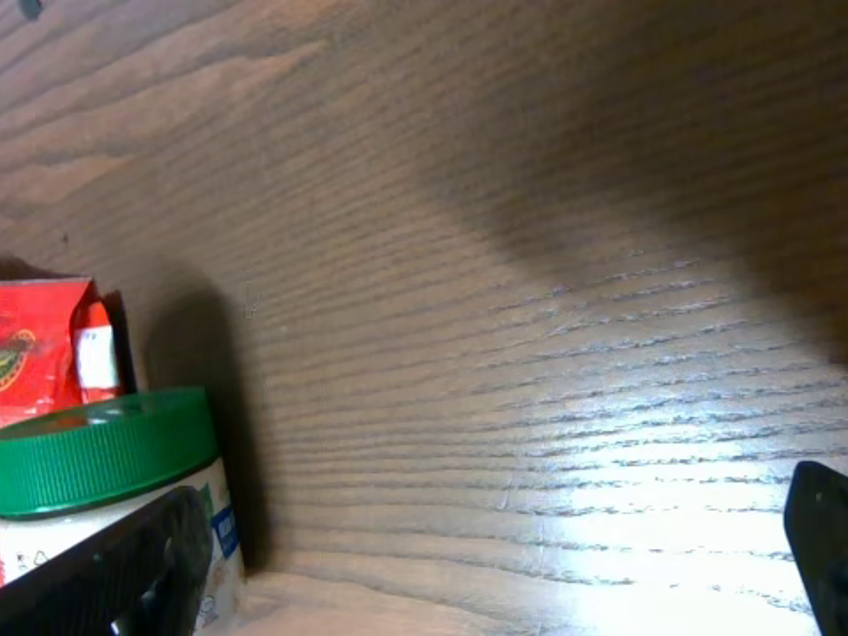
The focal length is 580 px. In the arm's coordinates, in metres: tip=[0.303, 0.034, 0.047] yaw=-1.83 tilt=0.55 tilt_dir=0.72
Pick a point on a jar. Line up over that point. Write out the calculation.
Jar: at (85, 461)
Where the gripper would land: (589, 423)
Offset right in the image ≈ -0.136 m
Offset up in the image ≈ -0.019 m
Image right, in the arm's axes = (cos(yaw), sin(yaw)) = (cos(-1.83), sin(-1.83)) = (-0.256, -0.967)
Image up, in the arm's axes = (-sin(yaw), cos(yaw)) = (0.967, -0.256)
Move = offset right * image right + offset up * image up = -0.136 * (-0.256, -0.967) + (-0.019) * (0.967, -0.256) = (0.016, 0.136) m
Goal = tip + move = (0.303, 0.034) + (0.016, 0.136) = (0.319, 0.170) m
Length of the move = sqrt(0.016^2 + 0.136^2) = 0.137 m
Already lined up (within 0.02 m)? 0.137 >= 0.02, so no
